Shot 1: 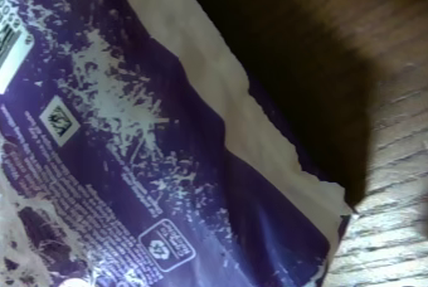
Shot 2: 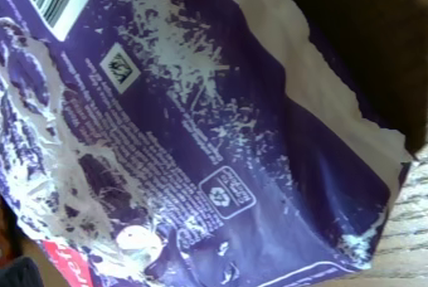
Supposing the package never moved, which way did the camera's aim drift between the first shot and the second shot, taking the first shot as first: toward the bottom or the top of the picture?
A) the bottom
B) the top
A
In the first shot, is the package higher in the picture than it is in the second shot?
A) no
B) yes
A
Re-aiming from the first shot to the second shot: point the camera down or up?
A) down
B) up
A
